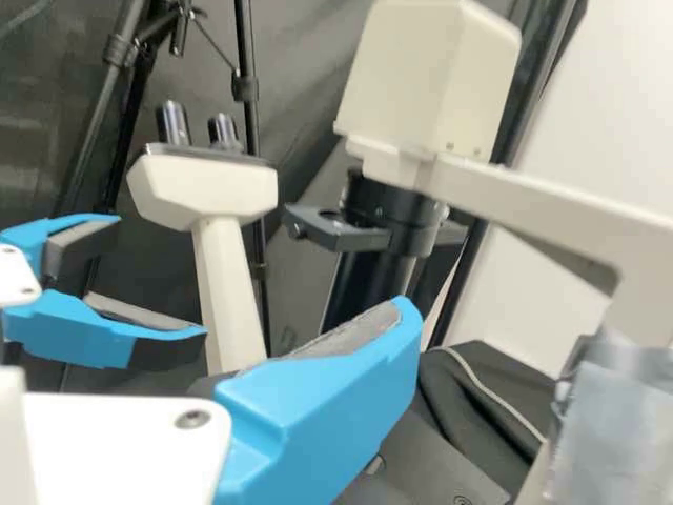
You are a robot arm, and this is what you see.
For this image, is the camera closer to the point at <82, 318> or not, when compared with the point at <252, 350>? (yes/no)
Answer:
yes
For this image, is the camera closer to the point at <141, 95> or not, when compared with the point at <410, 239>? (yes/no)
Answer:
no
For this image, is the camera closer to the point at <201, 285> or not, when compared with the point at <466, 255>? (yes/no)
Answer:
yes
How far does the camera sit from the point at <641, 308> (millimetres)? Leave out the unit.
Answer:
158
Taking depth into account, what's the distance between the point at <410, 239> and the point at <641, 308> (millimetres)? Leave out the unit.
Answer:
117
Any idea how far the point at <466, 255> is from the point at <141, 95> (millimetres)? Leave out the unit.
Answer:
768
